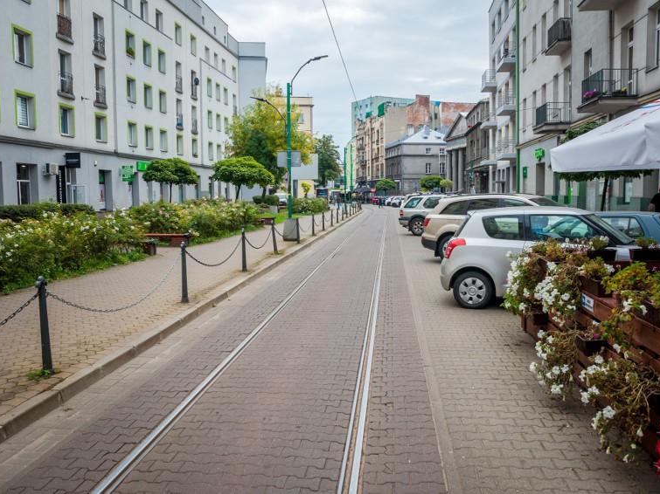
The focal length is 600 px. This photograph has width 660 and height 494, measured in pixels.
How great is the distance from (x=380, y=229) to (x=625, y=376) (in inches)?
1093

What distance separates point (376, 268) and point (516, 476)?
11.3m

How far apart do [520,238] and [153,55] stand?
38539mm

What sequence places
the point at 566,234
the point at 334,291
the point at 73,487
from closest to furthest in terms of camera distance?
the point at 73,487, the point at 566,234, the point at 334,291

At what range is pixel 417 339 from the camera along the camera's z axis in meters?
7.69

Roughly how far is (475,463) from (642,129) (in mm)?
2702

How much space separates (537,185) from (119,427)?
3238 cm

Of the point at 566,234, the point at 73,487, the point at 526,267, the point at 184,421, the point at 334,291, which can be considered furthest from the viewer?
the point at 334,291

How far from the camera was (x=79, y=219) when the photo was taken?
1421cm

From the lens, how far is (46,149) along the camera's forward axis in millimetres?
28758

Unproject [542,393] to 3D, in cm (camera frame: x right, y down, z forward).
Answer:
(196, 135, 557)

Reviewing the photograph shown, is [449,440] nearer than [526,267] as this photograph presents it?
Yes

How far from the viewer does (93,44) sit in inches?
1337

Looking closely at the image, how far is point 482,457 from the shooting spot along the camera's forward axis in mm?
4235

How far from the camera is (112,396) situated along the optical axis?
568 centimetres

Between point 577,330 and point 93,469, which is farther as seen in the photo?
point 577,330

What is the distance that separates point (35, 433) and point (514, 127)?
40629 millimetres

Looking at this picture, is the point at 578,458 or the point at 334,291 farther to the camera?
the point at 334,291

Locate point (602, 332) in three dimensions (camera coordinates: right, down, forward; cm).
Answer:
(205, 64, 452)

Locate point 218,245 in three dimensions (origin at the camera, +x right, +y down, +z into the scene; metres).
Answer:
(-3.75, -0.04, 20.32)

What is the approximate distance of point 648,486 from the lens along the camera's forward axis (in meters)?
3.75

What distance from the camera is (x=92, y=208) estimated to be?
90.6 ft

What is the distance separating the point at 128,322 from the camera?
8422 millimetres
